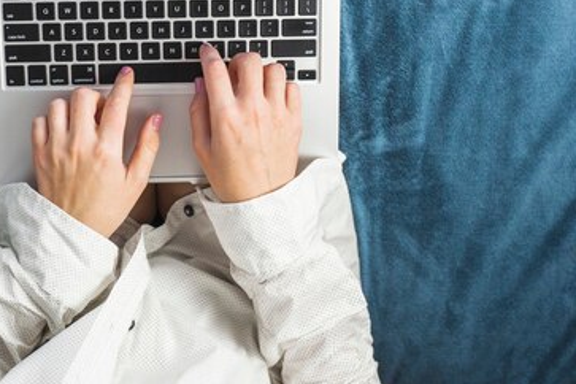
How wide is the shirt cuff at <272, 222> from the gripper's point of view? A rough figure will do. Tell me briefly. Just about 11 cm.
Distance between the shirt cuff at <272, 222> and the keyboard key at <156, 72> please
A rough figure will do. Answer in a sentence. My estimate is 16 cm.
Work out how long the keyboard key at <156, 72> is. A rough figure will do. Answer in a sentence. That's around 9 cm.
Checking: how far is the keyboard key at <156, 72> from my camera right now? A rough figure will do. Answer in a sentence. It's 120 cm away.
